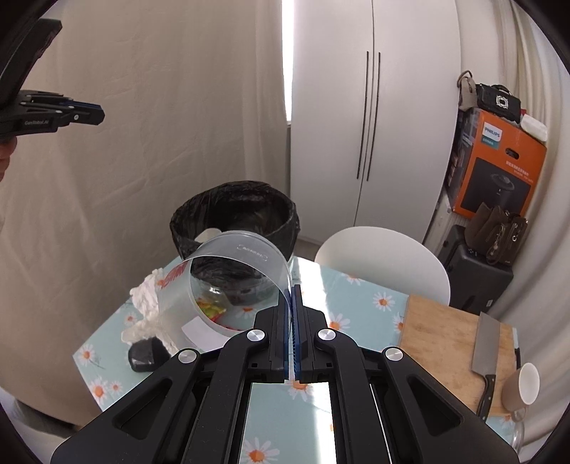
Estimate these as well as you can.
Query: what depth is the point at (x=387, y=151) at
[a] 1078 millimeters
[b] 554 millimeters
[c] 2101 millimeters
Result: a
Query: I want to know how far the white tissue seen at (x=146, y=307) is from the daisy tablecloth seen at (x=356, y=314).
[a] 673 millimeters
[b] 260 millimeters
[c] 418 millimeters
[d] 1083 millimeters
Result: c
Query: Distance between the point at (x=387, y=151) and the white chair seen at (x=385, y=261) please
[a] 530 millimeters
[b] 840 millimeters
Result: b
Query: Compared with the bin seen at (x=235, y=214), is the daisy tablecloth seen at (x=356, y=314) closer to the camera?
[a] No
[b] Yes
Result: b
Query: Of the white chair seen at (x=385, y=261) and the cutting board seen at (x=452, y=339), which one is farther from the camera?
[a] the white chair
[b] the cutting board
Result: a
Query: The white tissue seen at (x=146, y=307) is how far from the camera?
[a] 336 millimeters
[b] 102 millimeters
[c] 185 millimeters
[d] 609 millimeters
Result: a
